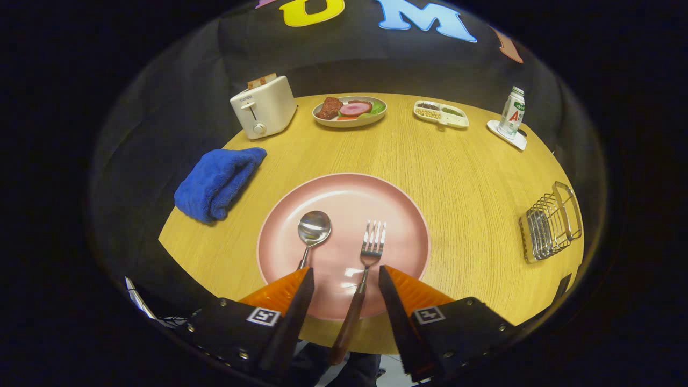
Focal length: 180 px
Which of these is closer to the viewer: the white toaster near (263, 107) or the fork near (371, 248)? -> the fork
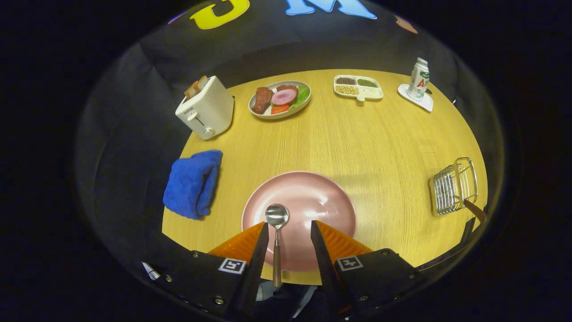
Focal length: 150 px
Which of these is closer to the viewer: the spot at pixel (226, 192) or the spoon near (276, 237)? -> the spoon near (276, 237)
